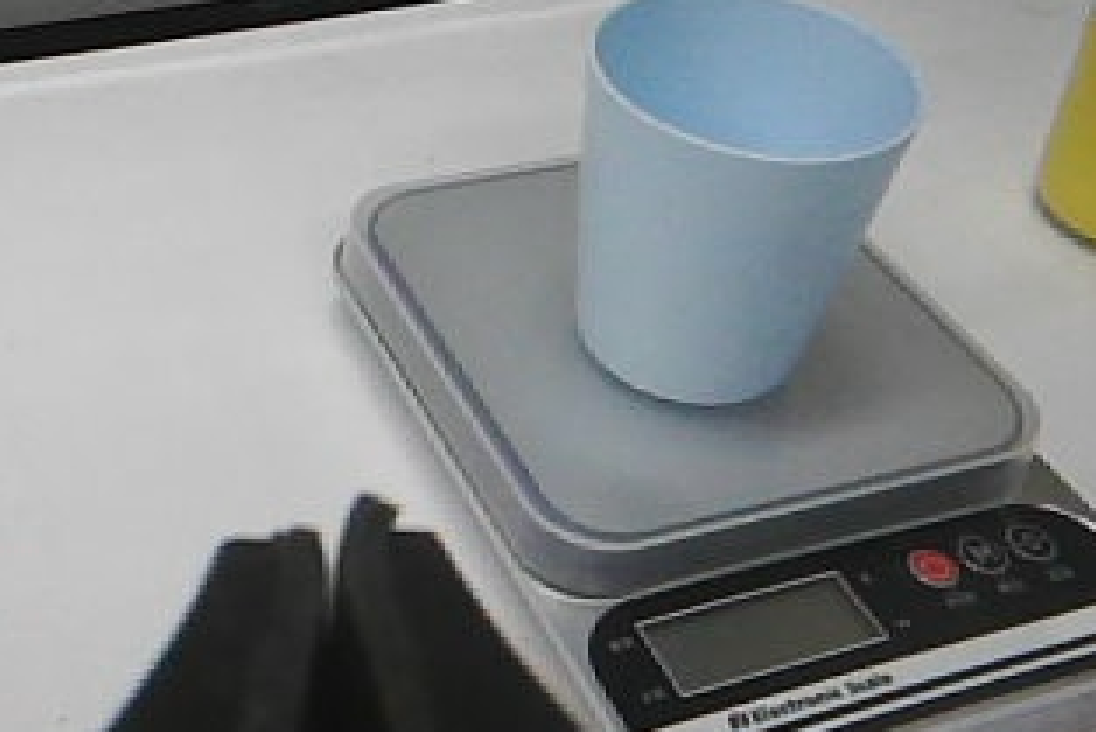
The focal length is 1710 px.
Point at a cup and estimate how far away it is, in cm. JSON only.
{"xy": [754, 117], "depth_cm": 43.0}
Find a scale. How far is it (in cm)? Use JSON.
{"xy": [824, 593], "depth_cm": 39.7}
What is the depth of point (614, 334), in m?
0.421
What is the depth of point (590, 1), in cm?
66.6
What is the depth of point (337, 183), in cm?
55.5
